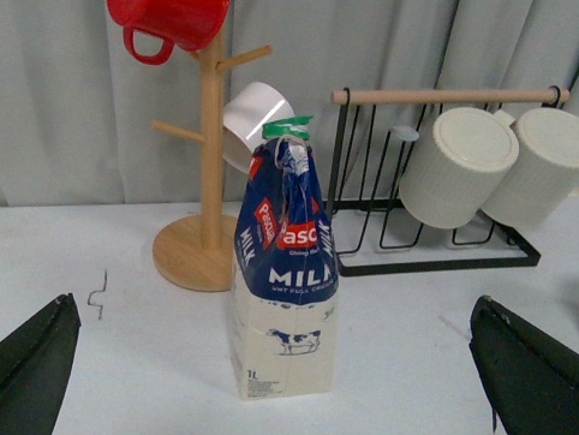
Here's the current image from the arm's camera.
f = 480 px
Operator: Pulled directly away from the camera, would the milk lead the way ahead of the wooden mug tree?
Robot: No
Operator: Would the wooden mug tree need a longer hook than the milk to pull it in to the camera?
Robot: Yes
